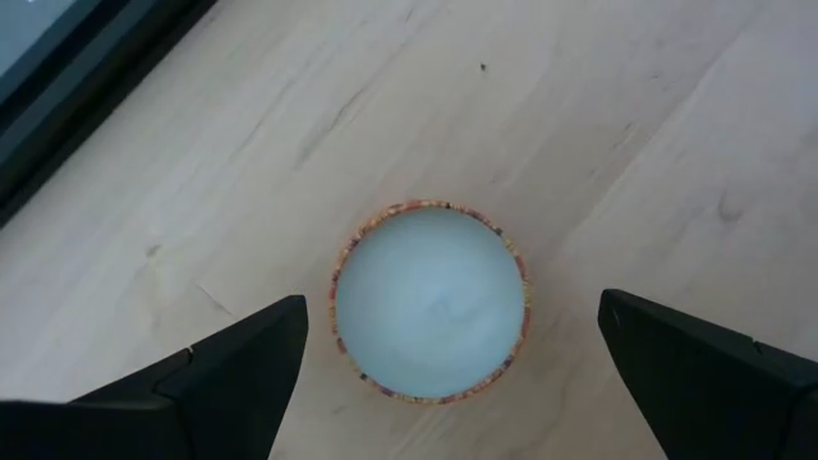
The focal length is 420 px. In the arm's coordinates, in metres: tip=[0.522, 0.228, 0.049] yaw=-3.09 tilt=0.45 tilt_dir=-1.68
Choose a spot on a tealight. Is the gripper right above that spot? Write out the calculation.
Tealight: pixel (431, 300)
Going straight down, the gripper lands at: (443, 302)
Gap right in the picture ≈ -0.004 m
Gap up in the picture ≈ 0.000 m
Picture right, in the arm's axes = (cos(yaw), sin(yaw)) = (cos(-3.09), sin(-3.09)) = (-0.999, -0.052)
Picture up, in the arm's axes = (-sin(yaw), cos(yaw)) = (0.052, -0.999)
Move = gap right × picture right + gap up × picture up = -0.004 × (-0.999, -0.052) + 0.000 × (0.052, -0.999) = (0.004, 0.000) m
Goal = tip + move = (0.522, 0.228) + (0.004, 0.000) = (0.526, 0.228) m
Distance to move = √(0.004² + 0.000²) = 0.004 m
Lined up (within 0.02 m)? 0.004 < 0.02, so yes
